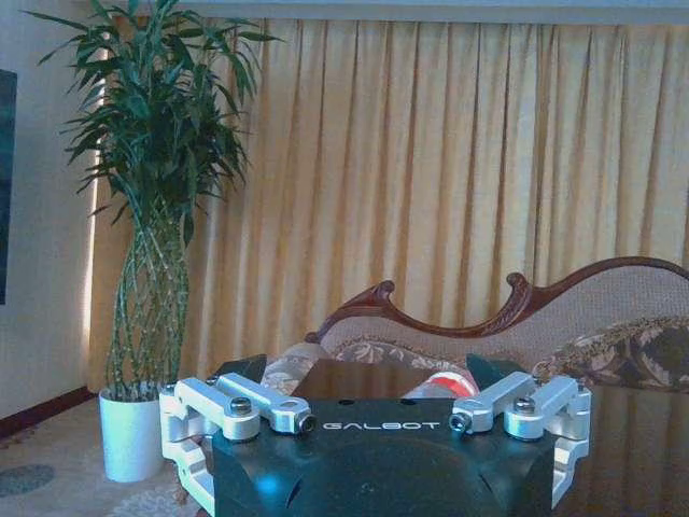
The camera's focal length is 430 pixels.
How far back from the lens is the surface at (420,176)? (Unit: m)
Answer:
2.384 m
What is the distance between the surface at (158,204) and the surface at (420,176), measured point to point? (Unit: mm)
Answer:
1368 mm
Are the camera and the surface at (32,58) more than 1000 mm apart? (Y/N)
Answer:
Y
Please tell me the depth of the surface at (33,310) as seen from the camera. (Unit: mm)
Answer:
2184 mm
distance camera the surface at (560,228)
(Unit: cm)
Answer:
234.2 cm
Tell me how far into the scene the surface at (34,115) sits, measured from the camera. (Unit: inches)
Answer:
82.6 in
